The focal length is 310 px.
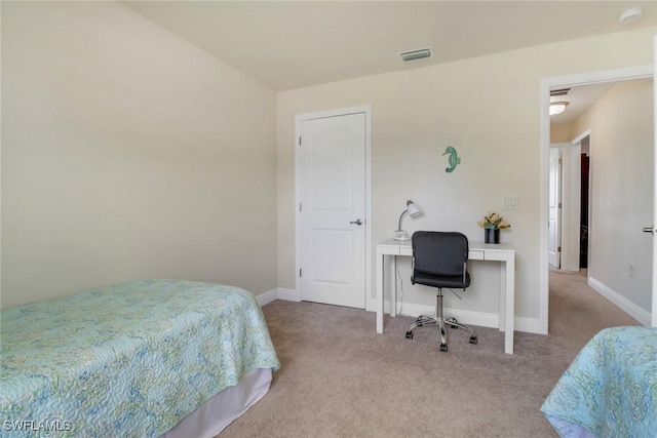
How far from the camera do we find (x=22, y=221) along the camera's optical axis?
1588mm

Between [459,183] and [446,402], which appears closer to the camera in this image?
[446,402]

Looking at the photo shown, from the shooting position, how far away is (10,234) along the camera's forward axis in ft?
5.09

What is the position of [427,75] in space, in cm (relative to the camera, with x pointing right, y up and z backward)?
(94, 136, -297)

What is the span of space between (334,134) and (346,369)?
2.31 m

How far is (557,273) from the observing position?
4965 mm

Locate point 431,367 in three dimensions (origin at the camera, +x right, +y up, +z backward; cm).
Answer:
(69, -100, -211)

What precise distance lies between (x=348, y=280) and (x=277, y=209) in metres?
1.16

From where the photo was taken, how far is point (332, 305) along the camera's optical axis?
3455mm

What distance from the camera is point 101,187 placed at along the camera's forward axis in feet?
6.33

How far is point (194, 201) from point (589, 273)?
5041 millimetres

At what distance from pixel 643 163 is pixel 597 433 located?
113 inches

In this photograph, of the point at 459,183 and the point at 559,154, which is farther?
the point at 559,154

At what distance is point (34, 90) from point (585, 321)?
4.44m

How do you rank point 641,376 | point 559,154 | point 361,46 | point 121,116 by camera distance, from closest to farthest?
point 641,376 < point 121,116 < point 361,46 < point 559,154

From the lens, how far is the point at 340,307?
11.1 feet

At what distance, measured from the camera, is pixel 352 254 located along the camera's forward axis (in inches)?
132

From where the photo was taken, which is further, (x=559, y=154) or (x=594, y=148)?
(x=559, y=154)

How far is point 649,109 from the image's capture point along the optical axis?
2.76 metres

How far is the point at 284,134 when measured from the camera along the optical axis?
362 centimetres

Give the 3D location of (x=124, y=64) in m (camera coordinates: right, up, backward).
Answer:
(-1.34, 1.02, -2.06)

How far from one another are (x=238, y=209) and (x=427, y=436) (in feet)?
7.76

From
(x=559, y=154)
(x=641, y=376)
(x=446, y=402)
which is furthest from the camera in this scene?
(x=559, y=154)
